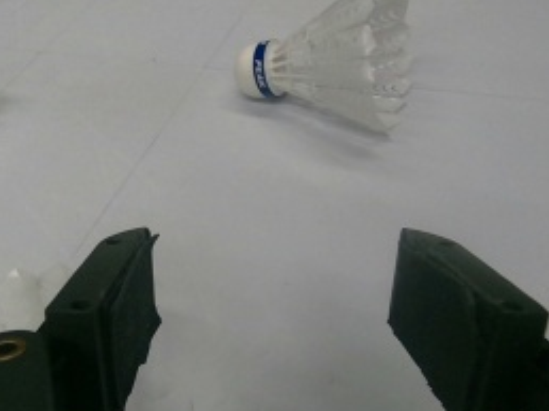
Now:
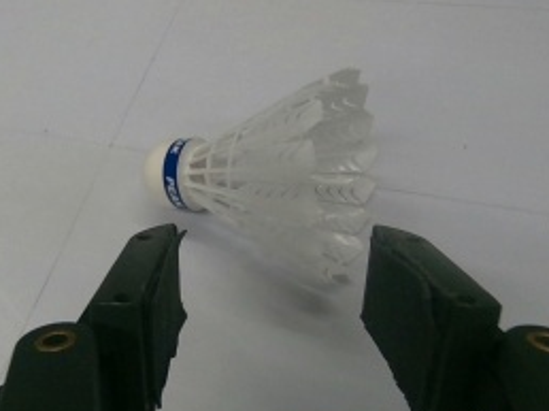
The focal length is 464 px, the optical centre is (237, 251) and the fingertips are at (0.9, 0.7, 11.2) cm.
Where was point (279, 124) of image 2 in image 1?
[338, 19]
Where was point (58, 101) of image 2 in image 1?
[164, 43]
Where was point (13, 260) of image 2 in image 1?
[126, 133]
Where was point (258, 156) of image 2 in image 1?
[323, 45]
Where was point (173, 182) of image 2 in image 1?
[261, 68]
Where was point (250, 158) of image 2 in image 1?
[317, 48]
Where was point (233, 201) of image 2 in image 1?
[306, 83]
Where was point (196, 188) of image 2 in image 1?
[278, 76]
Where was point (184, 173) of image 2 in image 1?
[268, 61]
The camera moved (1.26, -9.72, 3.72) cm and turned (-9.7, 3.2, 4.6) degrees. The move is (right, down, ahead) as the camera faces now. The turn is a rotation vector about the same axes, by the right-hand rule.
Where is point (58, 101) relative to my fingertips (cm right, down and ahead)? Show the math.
Match in image 1: (164, 43)
Lens distortion: small
Without the rotation = (164, 43) rotated by (9.7, -3.2, -4.6) degrees = (107, -55)
Shift in y = -55 - 101 = -156 px
Pixels from centre = -55 - 251 = -306 px
Depth = (focal length * move down - pixels from centre * move ahead) / shift = (464 * (-9.72) - (-306) * 3.72) / (-156) = (-4510.08 - (-1138.32)) / (-156) = -3371.76 / (-156) = 21.6 cm
Right of the camera = (x - centre x) * depth / focal length = (58 - 237) * 21.6 / 464 = -8.3 cm
Down from the camera = (y - centre y) * depth / focal length = (101 - 251) * 21.6 / 464 = -7.0 cm
Offset = (right, down, depth) - fingertips = (-8.3, -7.0, 21.6) - (0.9, 0.7, 11.2) = (-9.2, -7.7, 10.4) cm
Between the fingers? no
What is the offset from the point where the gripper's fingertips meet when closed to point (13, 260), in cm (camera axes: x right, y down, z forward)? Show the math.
Match in image 1: (126, 133)
Lens distortion: small
Without the rotation = (126, 133) rotated by (9.7, -3.2, -4.6) degrees = (77, 53)
Shift in y = 53 - 260 = -207 px
Pixels from centre = 53 - 251 = -198 px
Depth = (focal length * move down - pixels from centre * move ahead) / shift = (464 * (-9.72) - (-198) * 3.72) / (-207) = (-4510.08 - (-736.56)) / (-207) = -3773.52 / (-207) = 18.2 cm
Right of the camera = (x - centre x) * depth / focal length = (13 - 237) * 18.2 / 464 = -8.8 cm
Down from the camera = (y - centre y) * depth / focal length = (260 - 251) * 18.2 / 464 = 0.4 cm
Offset = (right, down, depth) - fingertips = (-8.8, 0.4, 18.2) - (0.9, 0.7, 11.2) = (-9.7, -0.3, 7.0) cm
Between the fingers? no
